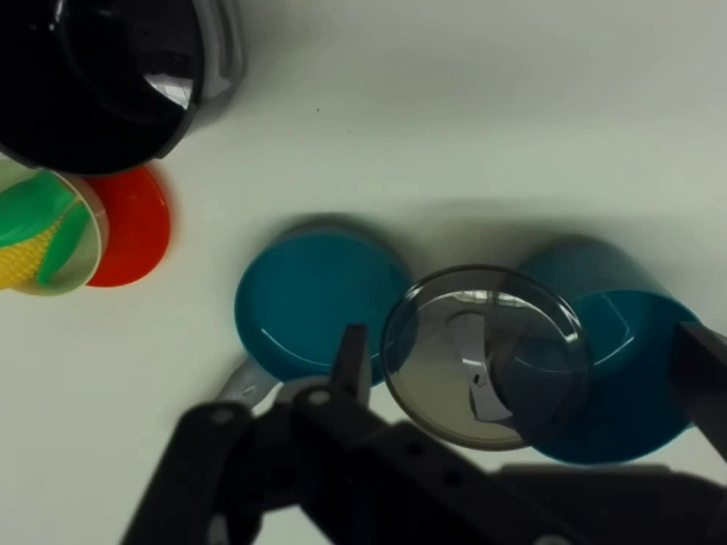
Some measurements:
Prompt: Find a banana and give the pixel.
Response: There isn't a banana in this view.

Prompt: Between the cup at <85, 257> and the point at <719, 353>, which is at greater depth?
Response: The cup at <85, 257> is farther.

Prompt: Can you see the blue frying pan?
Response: yes

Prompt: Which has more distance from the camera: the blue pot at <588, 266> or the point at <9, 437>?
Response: That would be the point at <9, 437>.

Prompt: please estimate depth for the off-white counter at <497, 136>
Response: About 317 mm from the camera.

